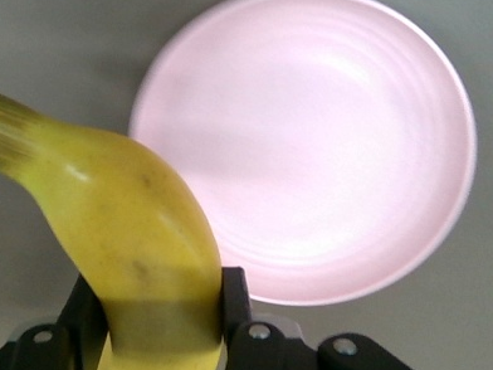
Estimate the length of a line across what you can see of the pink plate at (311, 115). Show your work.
Physical size ≈ 19.5 cm
Edge pixels: (222, 4), (412, 268)
Apparent size = √((412 − 222)² + (268 − 4)²) = 325 px
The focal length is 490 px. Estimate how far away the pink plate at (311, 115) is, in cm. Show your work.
Distance from the camera = focal length × physical size / apparent size = 490 × 19.5 / 325 = 29.4 cm
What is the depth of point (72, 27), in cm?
30.3
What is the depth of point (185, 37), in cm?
27.7
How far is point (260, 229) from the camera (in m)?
0.31
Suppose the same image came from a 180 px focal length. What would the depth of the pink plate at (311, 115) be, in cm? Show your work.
Distance from the camera = focal length × physical size / apparent size = 180 × 19.5 / 325 = 10.8 cm
